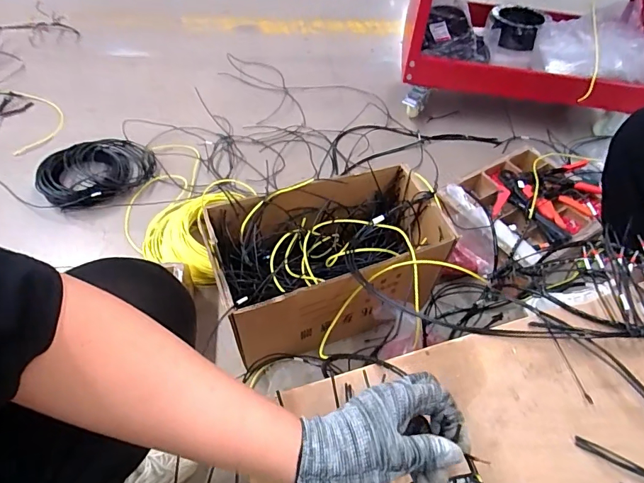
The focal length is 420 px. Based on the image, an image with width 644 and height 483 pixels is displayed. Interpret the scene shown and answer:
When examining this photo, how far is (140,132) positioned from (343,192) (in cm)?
63.9

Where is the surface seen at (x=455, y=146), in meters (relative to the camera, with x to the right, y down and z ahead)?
(0.386, -0.274, 1.219)

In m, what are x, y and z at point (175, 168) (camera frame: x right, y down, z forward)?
(-0.373, -0.185, 1.068)

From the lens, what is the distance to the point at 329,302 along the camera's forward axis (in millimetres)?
680

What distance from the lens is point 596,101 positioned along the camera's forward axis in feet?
3.749

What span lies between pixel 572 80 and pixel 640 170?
0.536 metres

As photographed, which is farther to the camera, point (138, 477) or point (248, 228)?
point (248, 228)

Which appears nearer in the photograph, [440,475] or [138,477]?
[440,475]

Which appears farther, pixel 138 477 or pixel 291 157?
pixel 291 157

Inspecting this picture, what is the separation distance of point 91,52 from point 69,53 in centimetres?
9.9

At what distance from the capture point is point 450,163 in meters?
1.220

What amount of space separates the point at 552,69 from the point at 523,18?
0.937 feet

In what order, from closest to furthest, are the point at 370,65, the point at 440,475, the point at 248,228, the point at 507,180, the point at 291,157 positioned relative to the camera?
the point at 440,475 → the point at 248,228 → the point at 507,180 → the point at 291,157 → the point at 370,65

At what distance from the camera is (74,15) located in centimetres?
147.7

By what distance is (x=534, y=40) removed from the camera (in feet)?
4.003

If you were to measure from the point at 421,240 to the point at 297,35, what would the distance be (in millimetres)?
1116

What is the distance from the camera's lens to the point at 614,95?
3.707 ft

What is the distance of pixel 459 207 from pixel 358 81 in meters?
0.733

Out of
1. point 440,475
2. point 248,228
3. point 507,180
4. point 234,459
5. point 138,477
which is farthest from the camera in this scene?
point 507,180

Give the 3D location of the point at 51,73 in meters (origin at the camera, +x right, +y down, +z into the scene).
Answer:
(-0.829, -0.516, 1.287)

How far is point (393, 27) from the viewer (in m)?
1.577

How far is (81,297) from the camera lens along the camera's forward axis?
0.890ft

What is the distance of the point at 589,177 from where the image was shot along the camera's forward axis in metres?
0.996
